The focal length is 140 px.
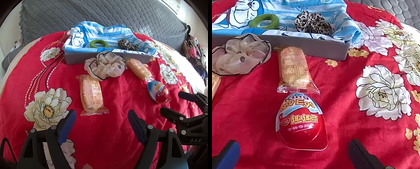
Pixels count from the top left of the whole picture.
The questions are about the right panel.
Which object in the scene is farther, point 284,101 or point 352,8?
point 352,8

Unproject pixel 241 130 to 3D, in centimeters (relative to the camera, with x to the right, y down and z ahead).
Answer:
(-9.3, 5.7, 14.8)

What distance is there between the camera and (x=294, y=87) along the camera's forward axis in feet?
0.580

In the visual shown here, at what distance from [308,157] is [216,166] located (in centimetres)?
10.0

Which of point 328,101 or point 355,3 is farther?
point 355,3

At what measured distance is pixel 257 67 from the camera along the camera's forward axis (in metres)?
0.212

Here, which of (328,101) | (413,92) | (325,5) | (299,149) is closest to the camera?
(299,149)

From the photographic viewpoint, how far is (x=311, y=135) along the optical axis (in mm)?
130

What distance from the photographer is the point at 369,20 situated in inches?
14.95

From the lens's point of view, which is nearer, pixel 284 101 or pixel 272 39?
pixel 284 101

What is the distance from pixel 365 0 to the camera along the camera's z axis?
0.555 meters

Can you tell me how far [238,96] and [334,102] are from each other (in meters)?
0.134

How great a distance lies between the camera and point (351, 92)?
197mm

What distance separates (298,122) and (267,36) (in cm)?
17.2

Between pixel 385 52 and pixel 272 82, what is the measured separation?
24.0 centimetres

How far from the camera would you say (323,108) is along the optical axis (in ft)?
0.583

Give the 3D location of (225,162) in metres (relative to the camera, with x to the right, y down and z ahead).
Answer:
(-0.059, 0.051, 0.067)

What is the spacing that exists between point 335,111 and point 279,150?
85 millimetres

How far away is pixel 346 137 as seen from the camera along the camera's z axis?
159mm

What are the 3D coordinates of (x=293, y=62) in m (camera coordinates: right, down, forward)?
(-0.031, -0.032, 0.196)

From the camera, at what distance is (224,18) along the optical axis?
0.882 ft

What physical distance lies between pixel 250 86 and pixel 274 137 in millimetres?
87

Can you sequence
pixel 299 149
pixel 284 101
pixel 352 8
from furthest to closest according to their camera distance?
1. pixel 352 8
2. pixel 284 101
3. pixel 299 149
